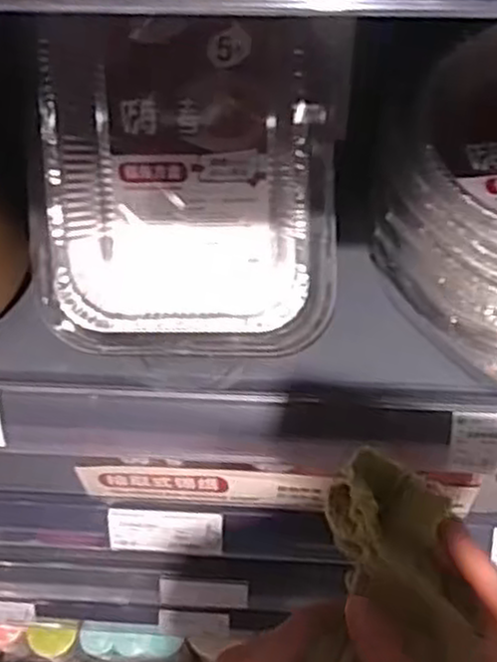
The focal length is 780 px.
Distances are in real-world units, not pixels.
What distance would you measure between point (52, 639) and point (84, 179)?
88.1cm

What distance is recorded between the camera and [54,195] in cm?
41.9

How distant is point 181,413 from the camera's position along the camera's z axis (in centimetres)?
45.5

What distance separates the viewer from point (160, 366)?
17.82 inches

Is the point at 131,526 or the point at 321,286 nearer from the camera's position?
the point at 321,286

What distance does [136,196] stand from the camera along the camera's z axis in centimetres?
45.2

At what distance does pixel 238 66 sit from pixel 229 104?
2.1cm

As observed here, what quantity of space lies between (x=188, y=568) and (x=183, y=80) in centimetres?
56.3

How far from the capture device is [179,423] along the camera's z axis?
0.46m

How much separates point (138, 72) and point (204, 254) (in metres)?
0.11

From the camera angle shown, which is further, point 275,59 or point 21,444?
point 21,444

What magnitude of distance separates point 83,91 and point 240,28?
93 millimetres

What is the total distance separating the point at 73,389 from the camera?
1.510 feet

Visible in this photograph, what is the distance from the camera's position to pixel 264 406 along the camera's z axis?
0.43 m

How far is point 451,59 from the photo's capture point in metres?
0.41

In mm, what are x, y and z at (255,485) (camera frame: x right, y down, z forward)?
(6, 123, 610)

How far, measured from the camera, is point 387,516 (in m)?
0.32

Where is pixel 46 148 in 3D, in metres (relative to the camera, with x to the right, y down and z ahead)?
(-0.105, -0.095, 0.416)

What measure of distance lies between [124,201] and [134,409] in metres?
0.12

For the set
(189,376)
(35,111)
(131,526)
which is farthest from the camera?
(131,526)

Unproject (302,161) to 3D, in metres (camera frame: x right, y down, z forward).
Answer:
(0.028, -0.086, 0.401)

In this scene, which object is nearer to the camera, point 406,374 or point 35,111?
point 35,111

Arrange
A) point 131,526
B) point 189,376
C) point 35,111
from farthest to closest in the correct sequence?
point 131,526, point 189,376, point 35,111
